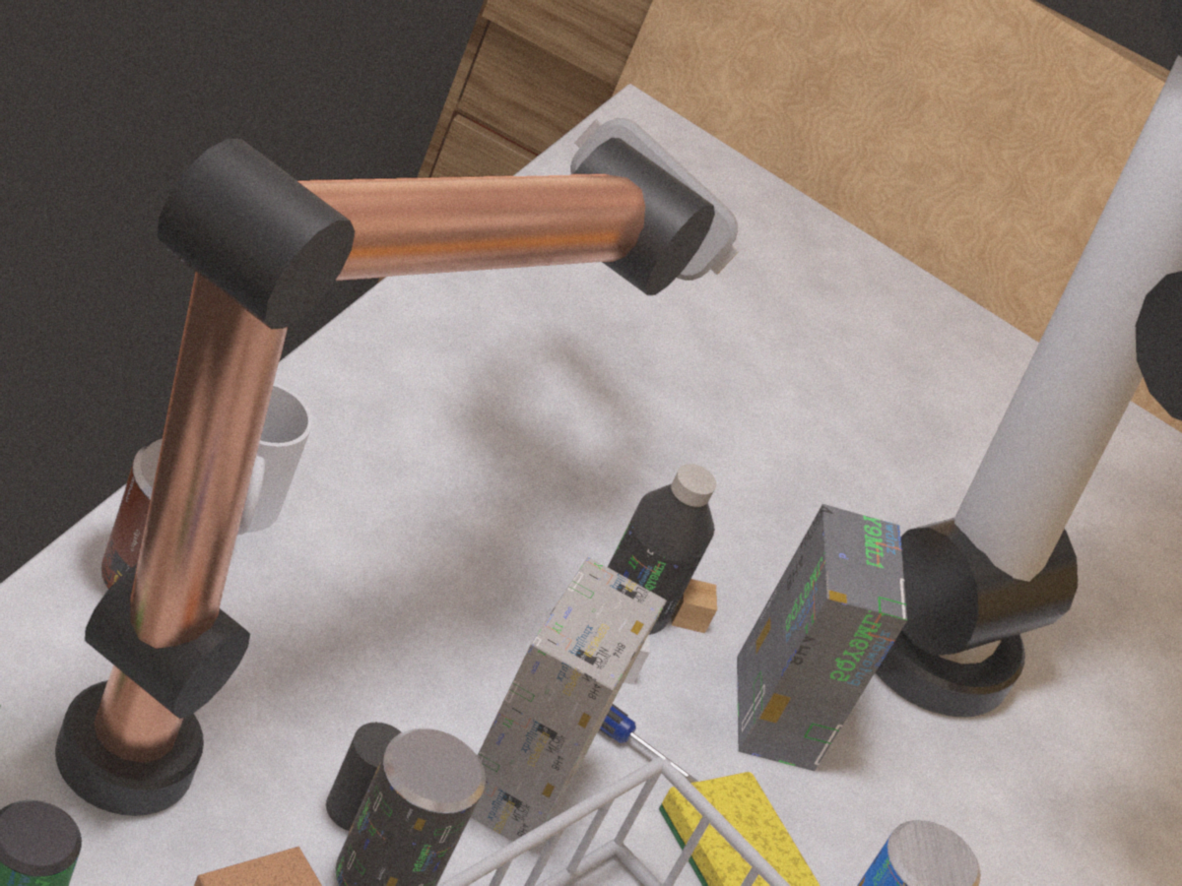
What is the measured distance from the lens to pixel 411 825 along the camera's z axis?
1.65 m

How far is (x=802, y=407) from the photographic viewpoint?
224.6 centimetres

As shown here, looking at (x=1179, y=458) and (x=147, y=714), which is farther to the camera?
(x=1179, y=458)

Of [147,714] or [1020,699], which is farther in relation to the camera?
[1020,699]

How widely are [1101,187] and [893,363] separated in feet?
0.78

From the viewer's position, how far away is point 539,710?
1.73 m

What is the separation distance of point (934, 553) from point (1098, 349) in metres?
0.22

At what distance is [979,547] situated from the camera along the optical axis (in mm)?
1964

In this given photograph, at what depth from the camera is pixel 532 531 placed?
6.651 feet

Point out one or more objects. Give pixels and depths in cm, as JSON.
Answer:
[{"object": "bottle", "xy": [668, 537], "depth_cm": 192.1}]

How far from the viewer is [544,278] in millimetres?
2254

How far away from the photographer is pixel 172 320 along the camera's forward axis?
9.896 ft

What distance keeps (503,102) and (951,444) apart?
2.210 feet

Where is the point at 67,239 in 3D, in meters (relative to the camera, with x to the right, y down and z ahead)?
(-0.597, -0.232, 3.054)

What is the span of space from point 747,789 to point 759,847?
50 mm

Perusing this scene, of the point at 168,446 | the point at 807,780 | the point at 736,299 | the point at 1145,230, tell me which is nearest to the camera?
the point at 168,446

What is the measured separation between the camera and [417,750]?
5.469 feet

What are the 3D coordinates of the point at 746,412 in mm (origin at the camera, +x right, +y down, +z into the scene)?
(128, -25, 2216)
